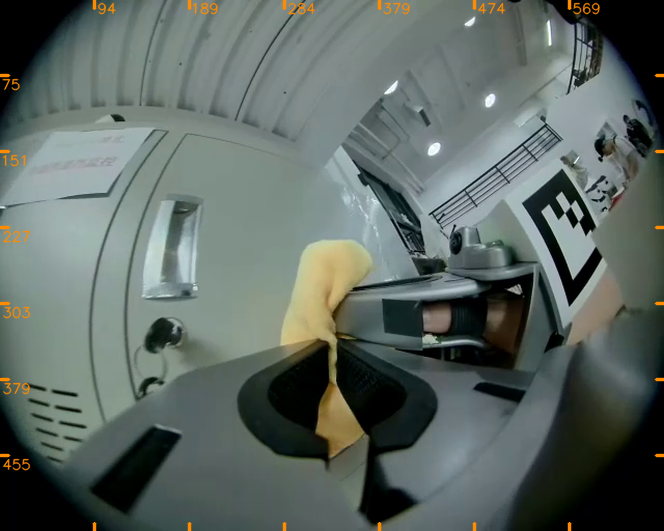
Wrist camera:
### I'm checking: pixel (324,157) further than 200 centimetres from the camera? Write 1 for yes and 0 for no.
0

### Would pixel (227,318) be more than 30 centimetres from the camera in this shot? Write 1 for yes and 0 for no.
0

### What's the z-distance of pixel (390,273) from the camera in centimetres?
In this image, the depth of pixel (390,273) is roughly 44.4 centimetres.

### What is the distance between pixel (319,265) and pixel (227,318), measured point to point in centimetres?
The distance of pixel (319,265) from pixel (227,318) is about 8.4 centimetres.

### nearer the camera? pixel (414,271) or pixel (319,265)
Of pixel (414,271) and pixel (319,265), the one in front from the camera's view is pixel (319,265).

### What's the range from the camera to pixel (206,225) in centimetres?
The distance between the lens and pixel (206,225) is 12.5 centimetres.

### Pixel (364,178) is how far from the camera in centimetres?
The estimated depth of pixel (364,178) from the camera is 196.4 centimetres.

